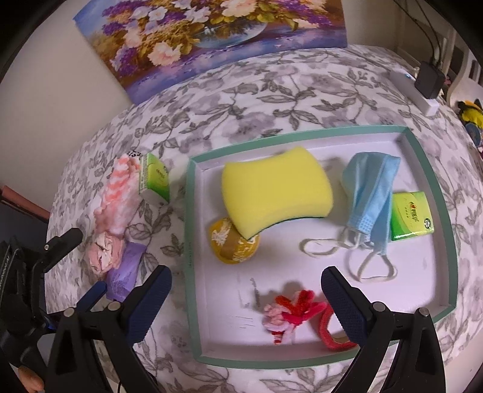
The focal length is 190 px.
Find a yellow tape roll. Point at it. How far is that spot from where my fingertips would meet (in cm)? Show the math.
Where the fingertips would meet: pixel (246, 264), depth ≈ 12.9 cm
Yellow tape roll: pixel (232, 245), depth ≈ 17.5 cm
Ahead = object depth - fingertip depth = 17.5 - 12.9 = 4.6 cm
Right of the fingertips ≈ -1.3 cm
Down from the fingertips ≈ -0.6 cm
Straight-line distance = √(ahead² + right² + down²) = √(4.6² + (-1.3)² + (-0.6)²) = 4.8 cm
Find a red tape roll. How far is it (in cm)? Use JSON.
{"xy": [329, 329], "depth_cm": 14.1}
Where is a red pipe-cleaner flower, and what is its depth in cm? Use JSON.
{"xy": [292, 310], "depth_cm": 14.1}
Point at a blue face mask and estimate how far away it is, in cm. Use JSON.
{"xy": [372, 193], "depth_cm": 12.3}
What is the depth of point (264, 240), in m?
0.187
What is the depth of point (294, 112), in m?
0.233
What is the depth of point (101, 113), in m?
0.415
